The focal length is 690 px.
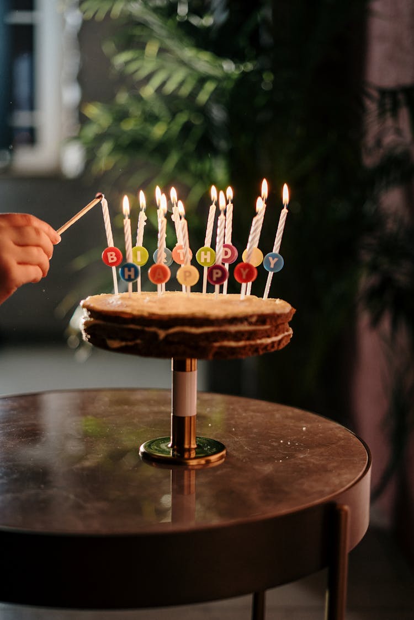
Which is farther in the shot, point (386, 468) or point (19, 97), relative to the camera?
point (19, 97)

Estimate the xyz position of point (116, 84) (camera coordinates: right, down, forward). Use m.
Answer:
(-0.66, -1.63, 5.02)

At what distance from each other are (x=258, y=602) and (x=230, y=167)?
4.18 ft

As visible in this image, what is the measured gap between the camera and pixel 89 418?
1179 mm

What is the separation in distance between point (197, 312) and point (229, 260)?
206 mm

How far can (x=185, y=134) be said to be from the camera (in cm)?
218

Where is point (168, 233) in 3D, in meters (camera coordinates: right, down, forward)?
(-0.11, -0.22, 1.96)

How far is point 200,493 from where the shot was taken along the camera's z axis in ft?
2.77

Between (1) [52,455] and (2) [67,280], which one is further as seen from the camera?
(2) [67,280]

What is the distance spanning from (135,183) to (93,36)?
1.17 metres

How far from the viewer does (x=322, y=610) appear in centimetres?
180

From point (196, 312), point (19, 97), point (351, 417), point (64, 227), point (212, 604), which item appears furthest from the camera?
point (19, 97)

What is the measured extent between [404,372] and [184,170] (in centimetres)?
95

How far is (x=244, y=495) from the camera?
0.84 metres

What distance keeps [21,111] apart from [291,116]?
3.54m

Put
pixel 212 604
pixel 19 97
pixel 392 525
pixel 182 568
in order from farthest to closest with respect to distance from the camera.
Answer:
pixel 19 97 → pixel 392 525 → pixel 212 604 → pixel 182 568

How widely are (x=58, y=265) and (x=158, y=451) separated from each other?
427 cm

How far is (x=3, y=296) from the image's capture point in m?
0.98

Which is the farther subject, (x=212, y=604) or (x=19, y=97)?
(x=19, y=97)

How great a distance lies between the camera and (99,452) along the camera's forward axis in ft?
3.28

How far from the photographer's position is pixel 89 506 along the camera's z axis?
2.61 feet

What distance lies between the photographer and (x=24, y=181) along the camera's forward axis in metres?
5.01

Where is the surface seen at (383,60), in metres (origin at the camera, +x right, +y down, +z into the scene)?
(0.59, -0.83, 2.30)
